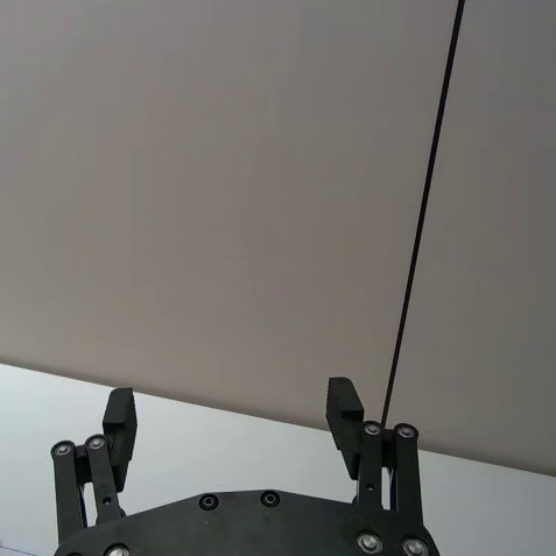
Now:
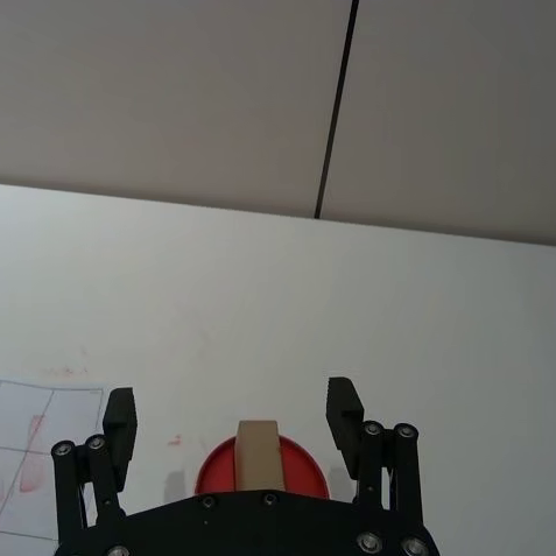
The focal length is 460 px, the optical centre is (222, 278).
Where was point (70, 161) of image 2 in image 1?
[165, 368]
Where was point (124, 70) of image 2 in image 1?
[221, 307]
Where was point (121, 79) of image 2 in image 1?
[218, 314]
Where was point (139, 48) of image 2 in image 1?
[235, 294]
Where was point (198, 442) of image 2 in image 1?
out of view
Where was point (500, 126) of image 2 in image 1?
[528, 376]
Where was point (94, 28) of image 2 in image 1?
[204, 278]
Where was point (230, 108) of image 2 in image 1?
[302, 343]
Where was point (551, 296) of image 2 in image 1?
out of view
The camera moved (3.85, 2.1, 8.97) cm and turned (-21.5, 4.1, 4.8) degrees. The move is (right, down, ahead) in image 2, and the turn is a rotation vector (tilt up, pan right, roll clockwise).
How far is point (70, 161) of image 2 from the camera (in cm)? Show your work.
Match in image 1: (165, 368)
Lens distortion: small
With the camera's turn undone = (165, 368) rotated by (21.5, -4.1, -4.8) degrees = (132, 199)
Shift in x = 132 - 70 = 62 px
Pixels from centre = 132 - 222 = -90 px
Depth = (focal length * move right - pixels from centre * move ahead) / shift = (460 * 3.85 - (-90) * 8.97) / 62 = (1771 - (-807.3)) / 62 = 2578.3 / 62 = 41.6 cm
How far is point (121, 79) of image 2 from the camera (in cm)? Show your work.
Match in image 1: (218, 314)
Lens distortion: small
With the camera's turn undone = (218, 314) rotated by (21.5, -4.1, -4.8) degrees = (179, 139)
Shift in y = 139 - 79 = 60 px
Pixels from centre = 139 - 278 = -139 px
Depth = (focal length * move down - pixels from centre * move ahead) / shift = (460 * 2.1 - (-139) * 8.97) / 60 = (966 - (-1246.83)) / 60 = 2212.83 / 60 = 36.9 cm
